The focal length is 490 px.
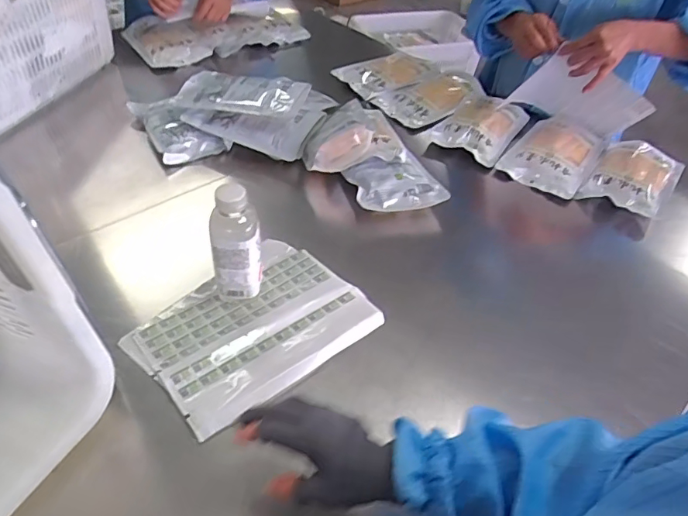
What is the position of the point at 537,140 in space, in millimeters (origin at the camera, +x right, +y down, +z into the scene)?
(431, -262, 1101)

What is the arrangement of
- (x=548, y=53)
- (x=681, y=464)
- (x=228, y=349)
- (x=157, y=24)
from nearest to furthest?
(x=681, y=464) < (x=228, y=349) < (x=548, y=53) < (x=157, y=24)

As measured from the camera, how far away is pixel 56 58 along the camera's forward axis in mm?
1056

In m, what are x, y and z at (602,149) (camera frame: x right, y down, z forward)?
(0.570, -0.240, 1.090)

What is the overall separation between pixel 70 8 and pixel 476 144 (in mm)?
916

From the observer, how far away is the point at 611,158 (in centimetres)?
104.5

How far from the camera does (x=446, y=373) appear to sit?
0.683m

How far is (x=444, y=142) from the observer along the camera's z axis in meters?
1.070

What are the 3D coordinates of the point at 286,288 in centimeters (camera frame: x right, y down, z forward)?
(-8.8, 4.7, 75.4)

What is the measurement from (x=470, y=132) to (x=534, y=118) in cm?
20.9

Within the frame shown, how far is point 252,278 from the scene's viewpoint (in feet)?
2.253

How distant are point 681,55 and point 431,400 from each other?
877mm

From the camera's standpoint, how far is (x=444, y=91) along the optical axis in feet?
3.977

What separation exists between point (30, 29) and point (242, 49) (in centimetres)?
53.9

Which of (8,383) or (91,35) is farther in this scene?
(91,35)

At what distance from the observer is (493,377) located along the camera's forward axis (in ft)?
2.260

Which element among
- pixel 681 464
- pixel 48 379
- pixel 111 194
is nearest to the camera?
pixel 681 464

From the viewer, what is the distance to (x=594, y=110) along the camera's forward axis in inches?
42.71

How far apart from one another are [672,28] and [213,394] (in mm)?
1034

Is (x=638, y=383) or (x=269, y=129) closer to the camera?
(x=638, y=383)

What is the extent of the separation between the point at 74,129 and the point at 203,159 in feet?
1.386

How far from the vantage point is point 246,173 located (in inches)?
39.08

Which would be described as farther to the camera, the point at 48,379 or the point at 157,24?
the point at 157,24
